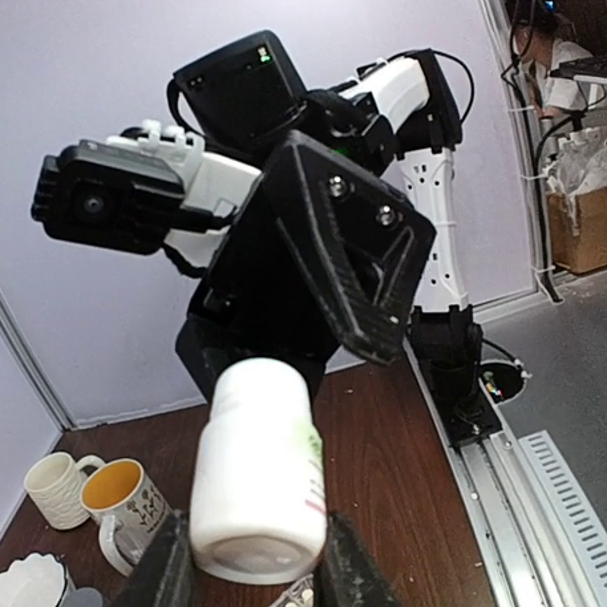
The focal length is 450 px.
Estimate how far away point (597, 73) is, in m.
0.41
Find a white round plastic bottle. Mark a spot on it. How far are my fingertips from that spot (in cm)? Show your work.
Where the fingertips would meet: pixel (256, 533), depth: about 9.3 cm
White round plastic bottle: pixel (258, 514), depth: about 7.4 cm
Ahead = object depth - fingertip depth = 7.4 - 9.3 = -1.9 cm
Right of the fingertips: about 0.0 cm
Down from the fingertips: about -1.5 cm
Straight-line distance = sqrt(ahead^2 + right^2 + down^2) = sqrt((-1.9)^2 + 0.0^2 + (-1.5)^2) = 2.4 cm
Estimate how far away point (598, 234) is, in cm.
64.7
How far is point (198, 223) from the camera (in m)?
0.18
